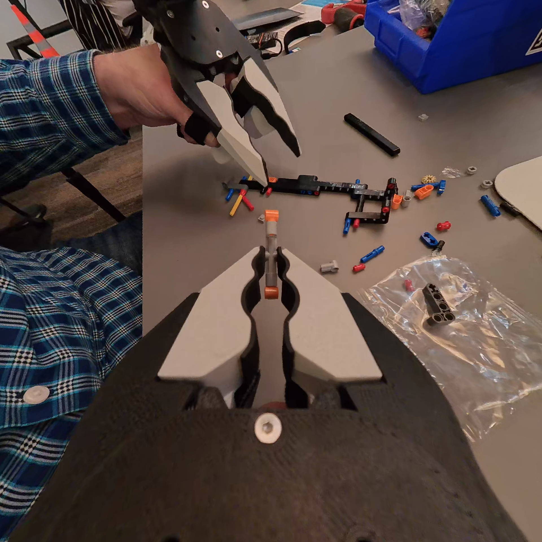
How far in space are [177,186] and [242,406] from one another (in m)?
0.285

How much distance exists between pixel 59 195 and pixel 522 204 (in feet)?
7.830

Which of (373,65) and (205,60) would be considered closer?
(205,60)

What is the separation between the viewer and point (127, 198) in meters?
1.539

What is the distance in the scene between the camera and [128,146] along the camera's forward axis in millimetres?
1894

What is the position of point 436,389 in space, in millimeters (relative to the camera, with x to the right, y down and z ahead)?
(44, 32, 61)

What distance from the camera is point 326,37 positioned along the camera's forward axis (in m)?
0.496

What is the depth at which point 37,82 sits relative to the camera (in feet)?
0.730

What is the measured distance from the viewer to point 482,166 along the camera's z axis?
232mm

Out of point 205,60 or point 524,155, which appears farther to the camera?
point 524,155

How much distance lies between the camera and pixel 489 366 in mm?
152

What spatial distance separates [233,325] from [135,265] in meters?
0.268

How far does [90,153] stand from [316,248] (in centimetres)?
30.4

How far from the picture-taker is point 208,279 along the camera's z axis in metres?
0.231

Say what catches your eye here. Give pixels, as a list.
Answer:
- grey axle [271, 255]

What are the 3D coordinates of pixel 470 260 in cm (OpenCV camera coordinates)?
(16.6, -0.8, 19.0)

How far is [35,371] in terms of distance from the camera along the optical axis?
147mm

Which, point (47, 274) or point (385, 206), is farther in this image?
point (47, 274)
